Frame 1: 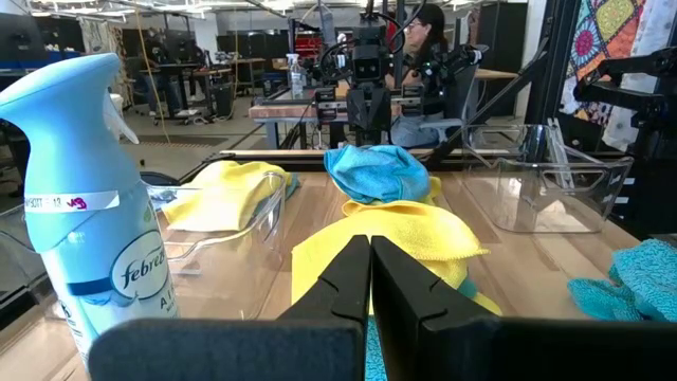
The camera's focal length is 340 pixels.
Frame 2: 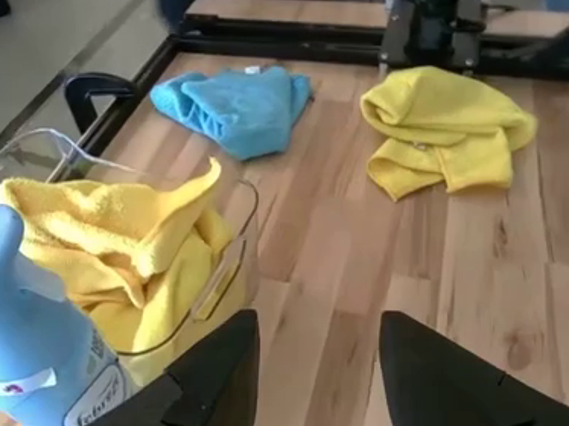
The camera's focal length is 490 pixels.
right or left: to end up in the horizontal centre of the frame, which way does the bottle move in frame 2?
Right
